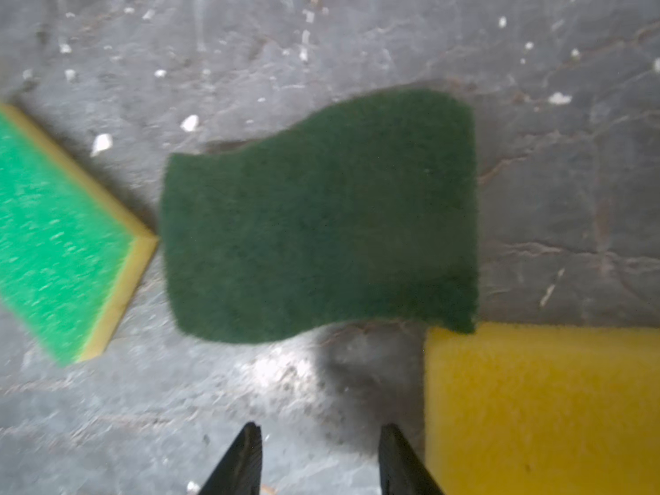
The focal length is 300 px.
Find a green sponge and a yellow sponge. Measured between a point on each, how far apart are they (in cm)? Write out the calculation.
Green sponge: at (317, 226), depth ≈ 9.8 cm
Yellow sponge: at (589, 429), depth ≈ 8.1 cm
Gap across the image ≈ 9.2 cm
Depth gap = 9.8 - 8.1 = 1.7 cm
Distance = √(gap across the image² + depth gap²) = √(9.2² + 1.7²) = 9.4 cm
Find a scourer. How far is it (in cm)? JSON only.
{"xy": [51, 241], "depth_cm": 13.3}
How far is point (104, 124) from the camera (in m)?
0.148
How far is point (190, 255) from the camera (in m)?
0.110
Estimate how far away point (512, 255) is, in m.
0.106
